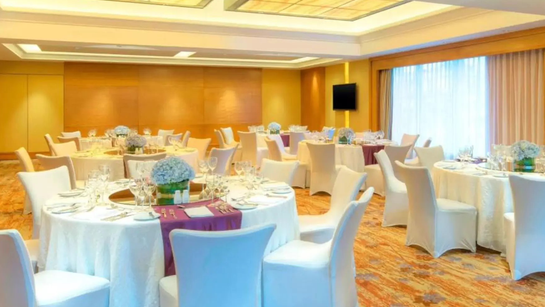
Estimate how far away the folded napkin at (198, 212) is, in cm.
304.9
